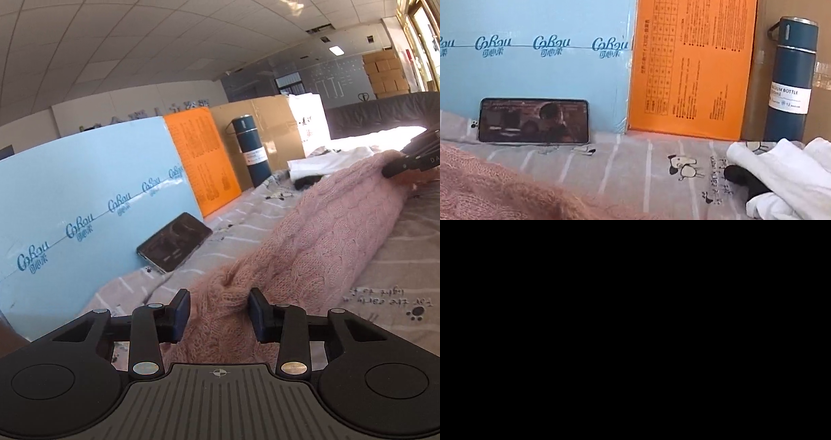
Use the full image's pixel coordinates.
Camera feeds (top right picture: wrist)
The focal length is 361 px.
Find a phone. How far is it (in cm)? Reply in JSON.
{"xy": [533, 119], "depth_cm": 49.3}
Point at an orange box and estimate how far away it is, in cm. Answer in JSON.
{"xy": [691, 54], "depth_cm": 55.9}
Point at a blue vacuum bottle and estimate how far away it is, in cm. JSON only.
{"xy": [789, 78], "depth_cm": 48.5}
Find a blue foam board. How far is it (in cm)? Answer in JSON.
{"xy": [487, 47], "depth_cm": 47.0}
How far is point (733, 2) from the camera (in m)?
0.523
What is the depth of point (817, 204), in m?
0.288
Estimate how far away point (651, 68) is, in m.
0.576
